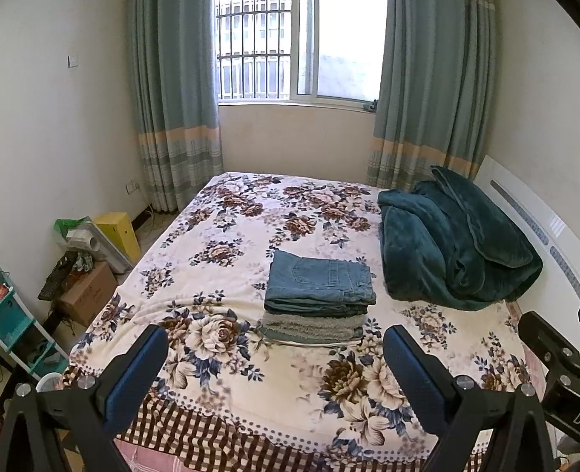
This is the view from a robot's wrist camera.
Out of the floral bed @ (x=230, y=224) and the yellow case @ (x=119, y=229), closest to the camera is the floral bed.
The vector from the spot at pixel (x=58, y=229) to the dark green plush blanket @ (x=455, y=241) has a length of 2.17 m.
Of the dark green plush blanket @ (x=455, y=241) and the folded grey garment @ (x=311, y=329), the one nearer the lens is the folded grey garment.
The folded grey garment @ (x=311, y=329) and the floral bed @ (x=230, y=224) are 0.74 m apart.
